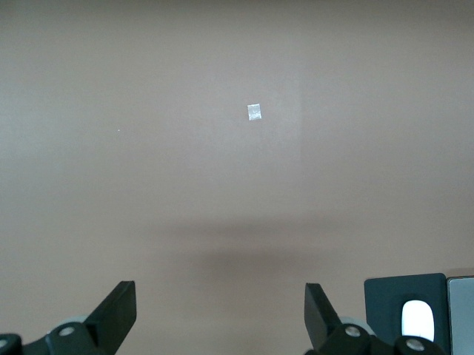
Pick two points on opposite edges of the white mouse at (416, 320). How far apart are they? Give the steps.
Physical span ~ 6.0 cm
Endpoints: (401, 320), (433, 320)
Apparent span = 433 - 401 = 32 px
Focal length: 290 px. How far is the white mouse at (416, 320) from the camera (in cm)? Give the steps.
Distance = focal length * physical span / apparent span = 290 * 6.0 / 32 = 54.4 cm
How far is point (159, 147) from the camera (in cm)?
58.8
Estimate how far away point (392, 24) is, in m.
0.543
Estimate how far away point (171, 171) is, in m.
0.590
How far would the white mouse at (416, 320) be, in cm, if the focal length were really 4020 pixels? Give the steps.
Distance = focal length * physical span / apparent span = 4020 * 6.0 / 32 = 753.8 cm
